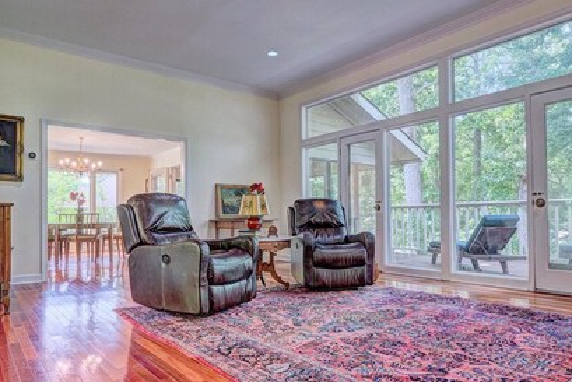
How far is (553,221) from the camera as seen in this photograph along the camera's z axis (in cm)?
371

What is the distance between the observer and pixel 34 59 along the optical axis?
5.08m

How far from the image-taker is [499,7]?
412cm

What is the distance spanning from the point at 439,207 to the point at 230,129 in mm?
3638

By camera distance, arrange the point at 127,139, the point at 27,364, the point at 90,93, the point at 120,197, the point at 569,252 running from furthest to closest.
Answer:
the point at 120,197 > the point at 127,139 > the point at 90,93 > the point at 569,252 > the point at 27,364

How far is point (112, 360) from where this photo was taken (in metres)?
2.18

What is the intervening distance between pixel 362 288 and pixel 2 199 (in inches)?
166

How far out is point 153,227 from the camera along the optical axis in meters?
3.56

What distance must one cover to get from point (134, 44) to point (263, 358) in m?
4.51

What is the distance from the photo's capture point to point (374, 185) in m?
5.57

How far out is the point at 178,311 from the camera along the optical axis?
10.2 ft

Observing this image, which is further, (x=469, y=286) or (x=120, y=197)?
(x=120, y=197)

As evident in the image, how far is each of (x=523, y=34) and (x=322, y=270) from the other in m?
3.24

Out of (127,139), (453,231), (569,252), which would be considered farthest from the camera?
(127,139)

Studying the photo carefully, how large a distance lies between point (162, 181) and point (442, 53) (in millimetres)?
7831

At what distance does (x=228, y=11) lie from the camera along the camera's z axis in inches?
172

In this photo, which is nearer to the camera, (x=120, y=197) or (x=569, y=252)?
(x=569, y=252)

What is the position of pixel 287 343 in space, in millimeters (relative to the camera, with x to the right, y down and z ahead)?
(15, 926, 2353)

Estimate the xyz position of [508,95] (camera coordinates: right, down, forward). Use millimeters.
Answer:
(2386, -1010, 4122)

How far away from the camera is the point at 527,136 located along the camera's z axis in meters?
3.96

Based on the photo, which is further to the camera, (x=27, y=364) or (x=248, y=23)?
(x=248, y=23)

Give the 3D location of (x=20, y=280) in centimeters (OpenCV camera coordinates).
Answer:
(-306, 105, 476)

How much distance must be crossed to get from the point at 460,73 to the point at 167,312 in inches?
162
